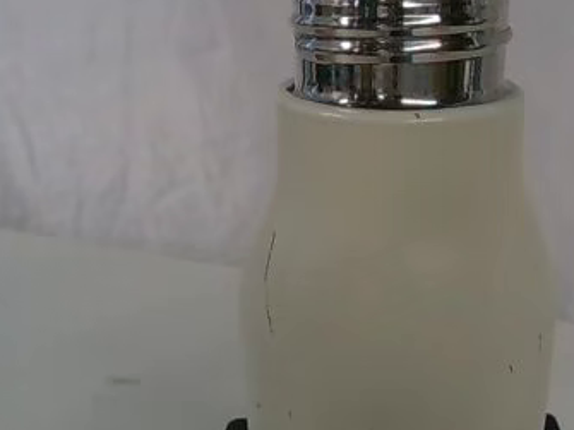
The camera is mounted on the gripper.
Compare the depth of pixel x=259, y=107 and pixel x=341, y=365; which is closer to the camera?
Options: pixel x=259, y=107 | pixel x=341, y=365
pixel x=341, y=365

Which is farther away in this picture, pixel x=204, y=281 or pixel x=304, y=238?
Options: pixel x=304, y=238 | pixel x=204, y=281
pixel x=204, y=281

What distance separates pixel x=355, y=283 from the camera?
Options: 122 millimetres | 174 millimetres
122 millimetres

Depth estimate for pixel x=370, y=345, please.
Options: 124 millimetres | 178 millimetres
124 millimetres

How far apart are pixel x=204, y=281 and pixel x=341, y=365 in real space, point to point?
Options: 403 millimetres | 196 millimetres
403 millimetres

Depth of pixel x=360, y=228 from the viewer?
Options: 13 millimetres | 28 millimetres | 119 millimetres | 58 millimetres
119 millimetres

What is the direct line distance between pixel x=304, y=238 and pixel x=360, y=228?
12 millimetres.

